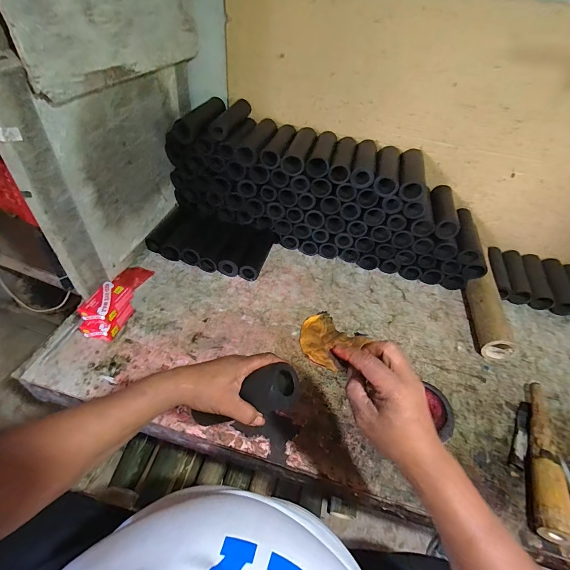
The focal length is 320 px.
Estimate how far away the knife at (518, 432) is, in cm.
61.3
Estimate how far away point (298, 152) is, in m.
0.809
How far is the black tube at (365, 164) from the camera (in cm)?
82.0
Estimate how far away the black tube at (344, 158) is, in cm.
83.5
